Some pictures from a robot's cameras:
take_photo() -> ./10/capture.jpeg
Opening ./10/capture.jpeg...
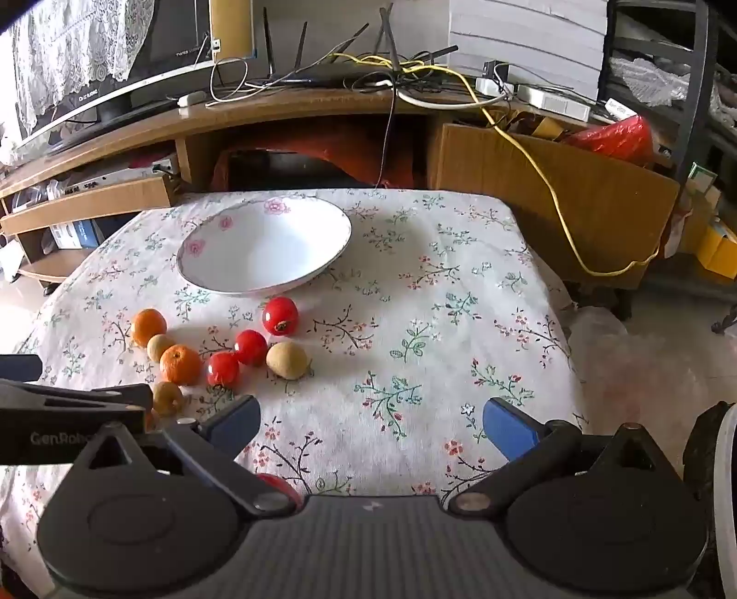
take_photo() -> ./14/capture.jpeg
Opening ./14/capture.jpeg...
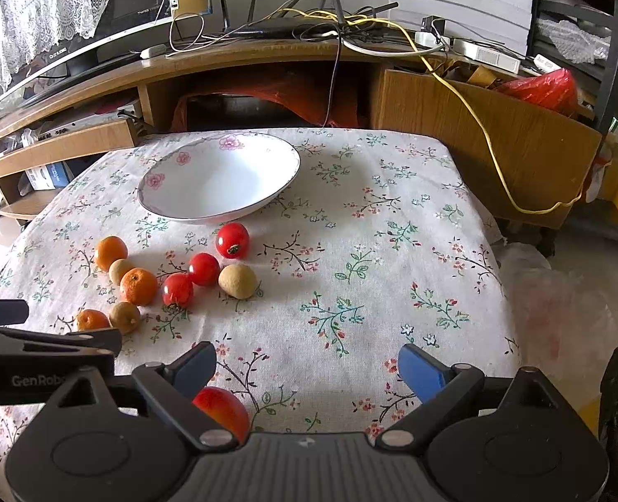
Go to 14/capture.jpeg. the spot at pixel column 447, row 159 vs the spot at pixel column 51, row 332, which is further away the spot at pixel column 447, row 159
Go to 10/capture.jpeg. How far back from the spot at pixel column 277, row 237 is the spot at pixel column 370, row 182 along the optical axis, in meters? 0.160 m
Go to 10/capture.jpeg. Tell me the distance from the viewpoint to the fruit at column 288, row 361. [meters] 0.237 m
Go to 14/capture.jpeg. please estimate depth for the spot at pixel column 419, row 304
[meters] 0.228 m
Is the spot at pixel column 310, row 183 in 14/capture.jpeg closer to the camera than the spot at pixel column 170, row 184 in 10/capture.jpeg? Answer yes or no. yes
